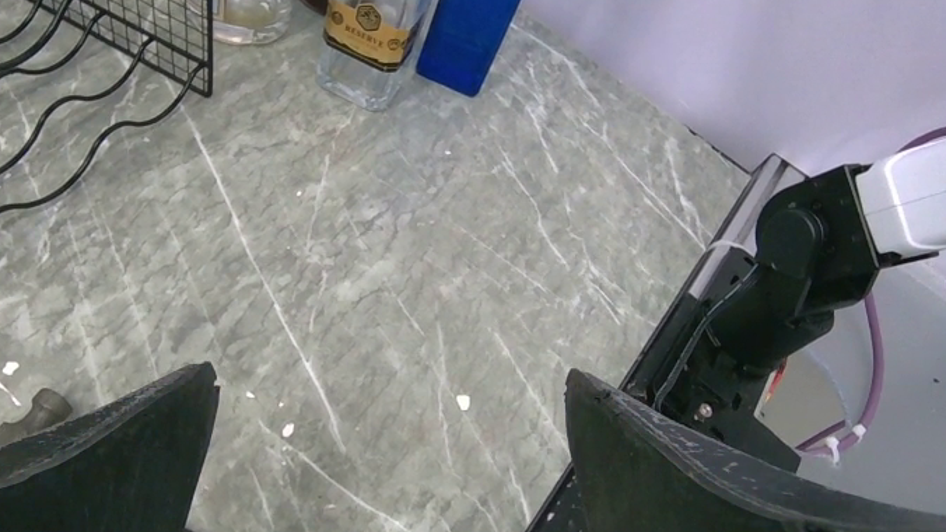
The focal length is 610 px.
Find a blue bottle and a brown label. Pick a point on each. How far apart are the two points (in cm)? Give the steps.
Blue bottle: pixel (462, 6), depth ≈ 47.6 cm
Brown label: pixel (360, 34), depth ≈ 43.4 cm
Gap in the image plane ≈ 8.7 cm
Depth gap = 47.6 − 43.4 = 4.2 cm
Distance = √(gap in the image plane² + depth gap²) = √(8.7² + 4.2²) = 9.7 cm
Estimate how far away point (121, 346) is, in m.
0.325
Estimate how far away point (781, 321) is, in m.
0.388
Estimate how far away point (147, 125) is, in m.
0.412
